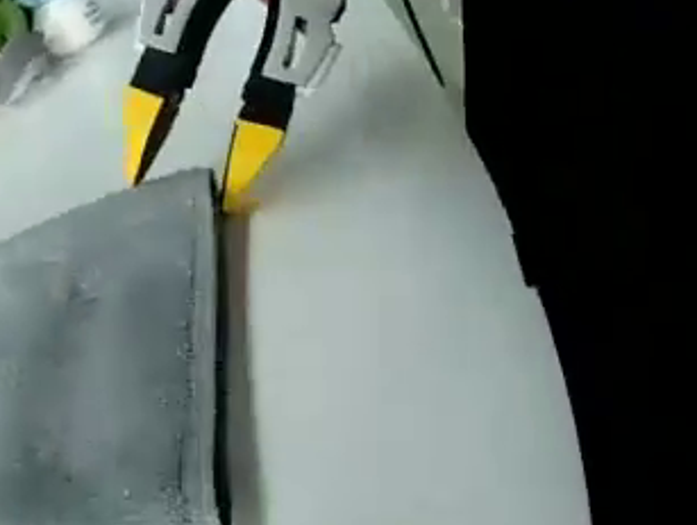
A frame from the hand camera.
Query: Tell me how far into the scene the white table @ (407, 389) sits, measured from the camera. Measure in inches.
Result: Roughly 6 inches.
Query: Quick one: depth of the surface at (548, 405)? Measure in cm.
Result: About 14 centimetres from the camera.
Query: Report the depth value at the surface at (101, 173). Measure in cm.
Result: Looks like 29 centimetres.
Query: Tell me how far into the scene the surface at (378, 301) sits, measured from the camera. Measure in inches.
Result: Roughly 7 inches.
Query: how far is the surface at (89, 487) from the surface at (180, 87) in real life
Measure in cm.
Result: roughly 18 centimetres
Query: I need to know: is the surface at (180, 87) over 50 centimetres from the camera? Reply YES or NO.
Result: NO
